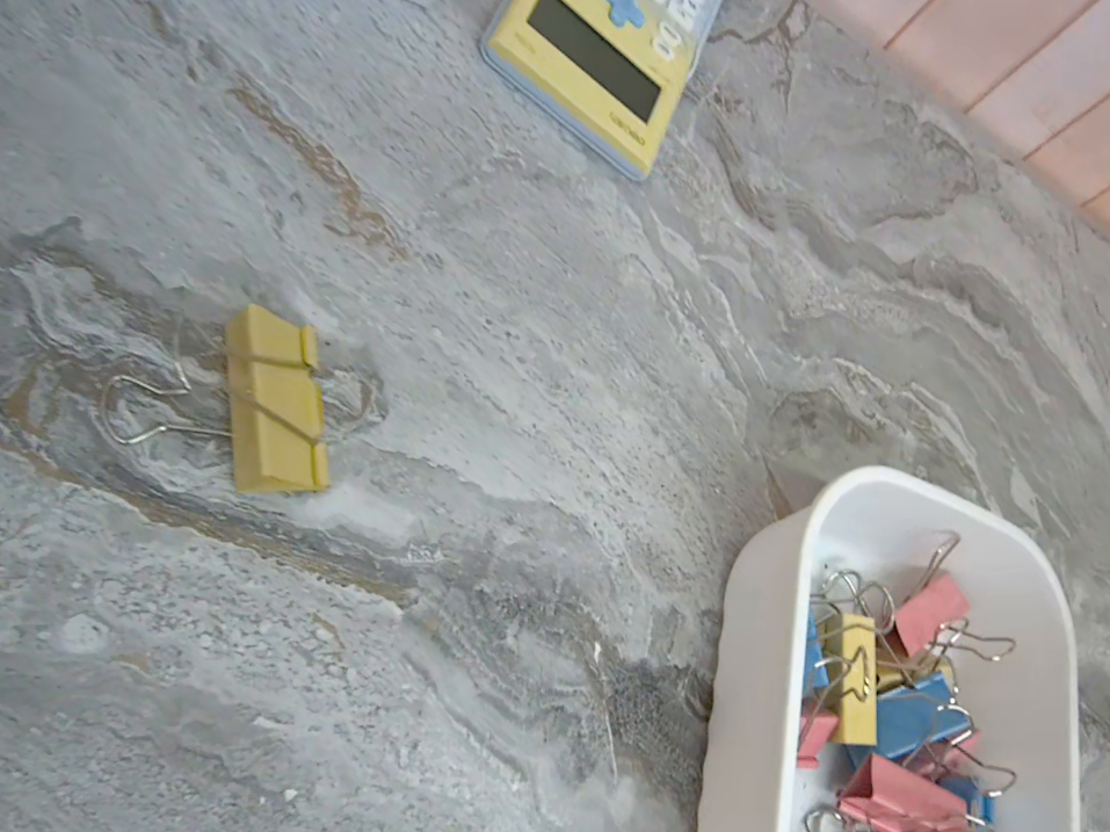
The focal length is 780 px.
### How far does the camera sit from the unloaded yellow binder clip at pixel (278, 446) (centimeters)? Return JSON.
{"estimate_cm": 23.1}

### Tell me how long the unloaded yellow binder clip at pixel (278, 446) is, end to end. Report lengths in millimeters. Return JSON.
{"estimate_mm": 50}

